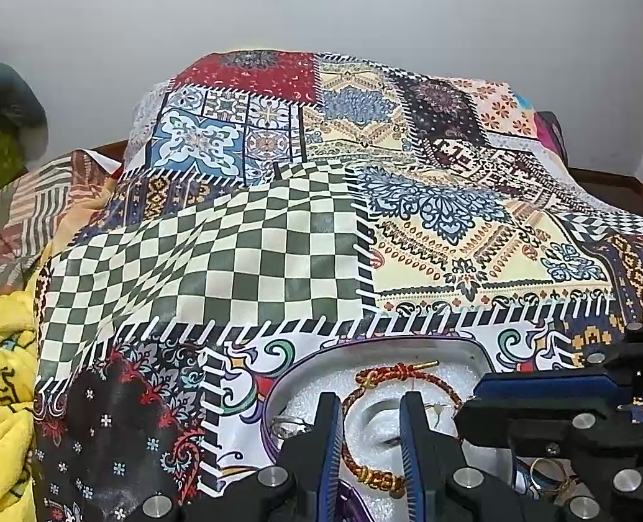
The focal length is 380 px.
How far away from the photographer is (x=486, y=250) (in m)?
0.23

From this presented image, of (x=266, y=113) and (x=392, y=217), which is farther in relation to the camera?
(x=266, y=113)

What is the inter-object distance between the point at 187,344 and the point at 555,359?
20.7cm

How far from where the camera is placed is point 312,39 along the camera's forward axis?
3.985 feet

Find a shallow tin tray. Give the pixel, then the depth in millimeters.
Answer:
[471,353], 157 millimeters

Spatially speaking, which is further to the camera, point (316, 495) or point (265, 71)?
point (265, 71)

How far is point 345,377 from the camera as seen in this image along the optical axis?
15.4 cm

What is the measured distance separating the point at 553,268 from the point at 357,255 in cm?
13.2

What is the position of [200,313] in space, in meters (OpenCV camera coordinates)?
(-0.063, 0.026, 0.191)

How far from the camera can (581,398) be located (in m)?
0.09

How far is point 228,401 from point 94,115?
5.000 ft

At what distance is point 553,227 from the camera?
269 millimetres

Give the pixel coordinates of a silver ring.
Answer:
(288,426)

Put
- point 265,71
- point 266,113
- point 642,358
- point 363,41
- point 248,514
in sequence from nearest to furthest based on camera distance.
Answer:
point 248,514 < point 642,358 < point 266,113 < point 265,71 < point 363,41

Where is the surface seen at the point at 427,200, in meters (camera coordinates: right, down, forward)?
(0.072, -0.042, 0.254)

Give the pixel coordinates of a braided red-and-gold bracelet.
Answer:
(372,437)

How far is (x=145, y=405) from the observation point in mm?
163

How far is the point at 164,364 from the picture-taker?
0.576ft

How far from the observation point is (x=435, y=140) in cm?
56.3

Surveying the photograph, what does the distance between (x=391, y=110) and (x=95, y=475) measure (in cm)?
61.3
